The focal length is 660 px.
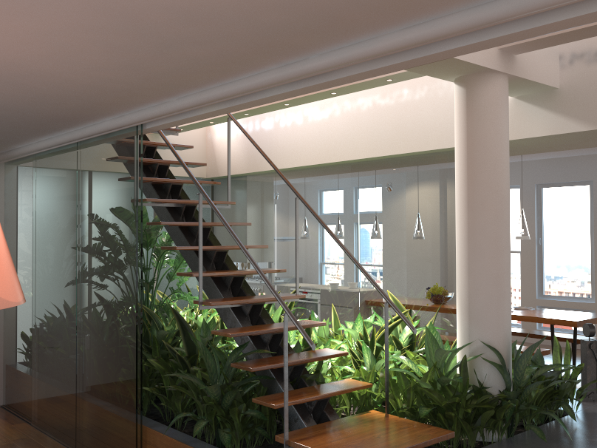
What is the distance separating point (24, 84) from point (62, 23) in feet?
3.51

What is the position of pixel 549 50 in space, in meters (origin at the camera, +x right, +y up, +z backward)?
(1.67, 1.15, -4.40)

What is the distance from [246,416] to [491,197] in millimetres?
1955

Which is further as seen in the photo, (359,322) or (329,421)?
(359,322)

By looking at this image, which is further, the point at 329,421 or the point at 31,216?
the point at 31,216

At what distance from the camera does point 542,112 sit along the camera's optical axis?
4576 mm

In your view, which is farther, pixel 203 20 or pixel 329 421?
pixel 329 421

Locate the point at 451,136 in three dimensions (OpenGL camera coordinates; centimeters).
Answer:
(119, 68, -513)

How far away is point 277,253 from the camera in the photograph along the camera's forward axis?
692cm

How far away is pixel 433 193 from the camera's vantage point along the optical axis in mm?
5437

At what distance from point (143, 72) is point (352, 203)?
337 centimetres

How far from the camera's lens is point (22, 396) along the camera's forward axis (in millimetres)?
5717

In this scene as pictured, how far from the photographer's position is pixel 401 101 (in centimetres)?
550

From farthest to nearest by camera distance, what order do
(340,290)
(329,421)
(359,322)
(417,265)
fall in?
(340,290), (417,265), (359,322), (329,421)

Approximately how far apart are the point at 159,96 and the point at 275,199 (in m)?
3.47

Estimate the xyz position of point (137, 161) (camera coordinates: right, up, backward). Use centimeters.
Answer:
(-102, 40, -412)

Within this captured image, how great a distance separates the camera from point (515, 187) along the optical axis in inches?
395

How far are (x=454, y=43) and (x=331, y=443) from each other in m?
2.04

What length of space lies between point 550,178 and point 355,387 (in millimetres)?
6724

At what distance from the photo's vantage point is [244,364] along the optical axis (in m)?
3.74

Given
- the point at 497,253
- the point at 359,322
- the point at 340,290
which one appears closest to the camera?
the point at 497,253

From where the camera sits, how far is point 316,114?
6277 millimetres

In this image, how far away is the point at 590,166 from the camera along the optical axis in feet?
29.9
